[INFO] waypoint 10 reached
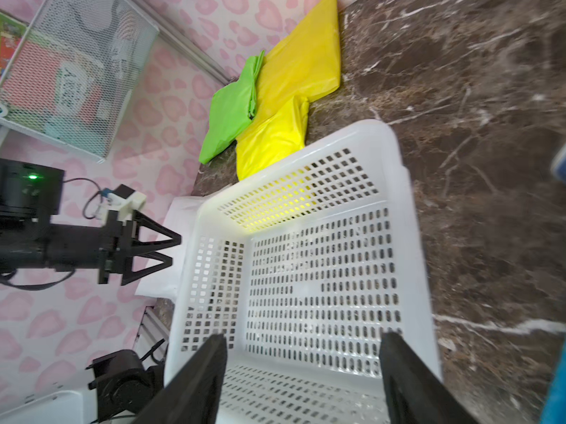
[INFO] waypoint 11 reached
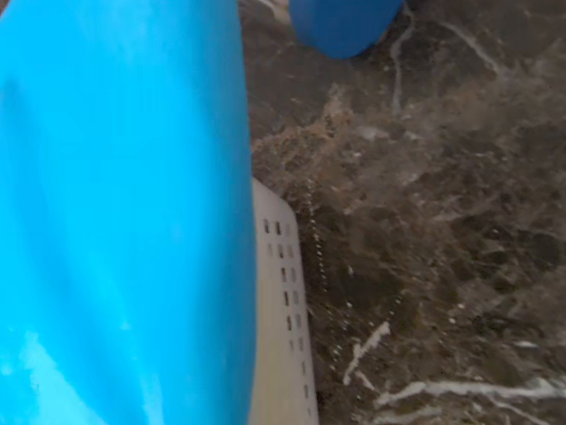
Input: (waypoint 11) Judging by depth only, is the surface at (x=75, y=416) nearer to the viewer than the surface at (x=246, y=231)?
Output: no
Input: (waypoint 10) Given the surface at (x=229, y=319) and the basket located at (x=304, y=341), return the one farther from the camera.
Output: the surface at (x=229, y=319)
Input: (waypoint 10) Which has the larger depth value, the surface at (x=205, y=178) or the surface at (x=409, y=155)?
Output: the surface at (x=205, y=178)
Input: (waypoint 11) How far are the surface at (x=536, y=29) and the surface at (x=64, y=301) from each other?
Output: about 205 millimetres
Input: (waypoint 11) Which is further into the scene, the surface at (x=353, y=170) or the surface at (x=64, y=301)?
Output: the surface at (x=353, y=170)
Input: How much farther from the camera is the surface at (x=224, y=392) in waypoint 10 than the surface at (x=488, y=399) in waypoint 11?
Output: 72 millimetres
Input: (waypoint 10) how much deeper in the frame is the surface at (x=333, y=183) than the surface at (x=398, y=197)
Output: about 114 millimetres
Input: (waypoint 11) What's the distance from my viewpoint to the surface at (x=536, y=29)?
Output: about 222 millimetres
